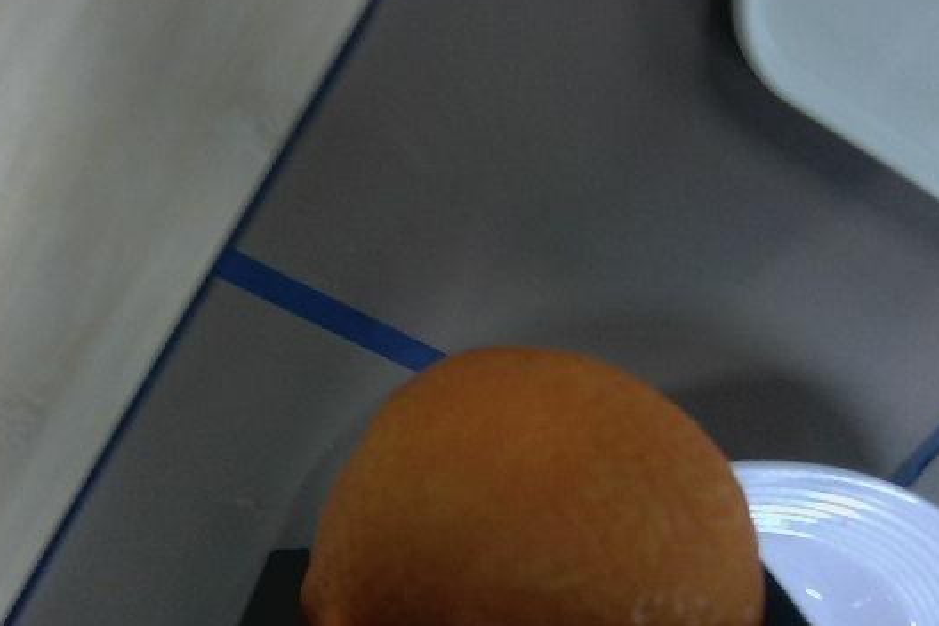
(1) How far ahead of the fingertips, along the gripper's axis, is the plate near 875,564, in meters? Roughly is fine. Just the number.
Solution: 0.10
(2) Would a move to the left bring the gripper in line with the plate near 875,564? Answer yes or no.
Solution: No.
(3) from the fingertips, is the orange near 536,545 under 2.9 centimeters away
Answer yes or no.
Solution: No.
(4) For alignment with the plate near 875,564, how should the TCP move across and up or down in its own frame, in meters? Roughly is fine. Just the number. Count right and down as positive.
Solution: [0.13, 0.04]
